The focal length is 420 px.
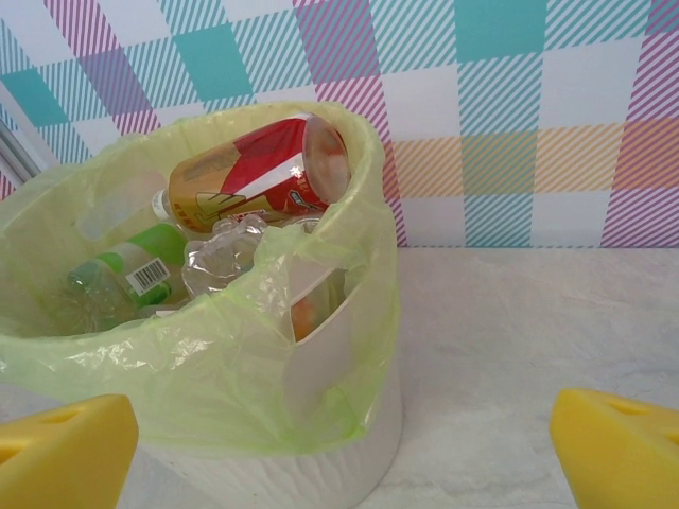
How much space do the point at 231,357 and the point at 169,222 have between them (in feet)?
0.74

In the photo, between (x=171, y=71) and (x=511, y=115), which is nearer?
(x=511, y=115)

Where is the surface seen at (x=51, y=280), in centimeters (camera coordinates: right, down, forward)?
(-20.8, 1.8, 30.4)

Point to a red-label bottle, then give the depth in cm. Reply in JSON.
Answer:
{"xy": [265, 170], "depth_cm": 28.6}

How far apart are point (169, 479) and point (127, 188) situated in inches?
12.00

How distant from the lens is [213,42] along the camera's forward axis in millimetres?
526

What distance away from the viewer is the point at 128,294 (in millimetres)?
290

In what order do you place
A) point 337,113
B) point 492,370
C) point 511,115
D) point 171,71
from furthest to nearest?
point 171,71, point 511,115, point 492,370, point 337,113

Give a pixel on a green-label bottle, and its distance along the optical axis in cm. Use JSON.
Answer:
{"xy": [127, 270], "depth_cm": 29.7}

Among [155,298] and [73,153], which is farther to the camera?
[73,153]

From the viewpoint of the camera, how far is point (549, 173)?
0.52 metres

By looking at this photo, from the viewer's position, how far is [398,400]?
1.261 feet

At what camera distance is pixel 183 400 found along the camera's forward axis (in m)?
0.18

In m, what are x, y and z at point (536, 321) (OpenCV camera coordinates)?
(0.235, 0.077, 0.482)

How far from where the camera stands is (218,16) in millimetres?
503

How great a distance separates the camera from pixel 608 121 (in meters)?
0.46

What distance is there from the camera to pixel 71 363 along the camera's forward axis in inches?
6.49

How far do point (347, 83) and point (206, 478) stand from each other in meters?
0.45

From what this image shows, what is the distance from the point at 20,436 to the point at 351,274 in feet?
0.54
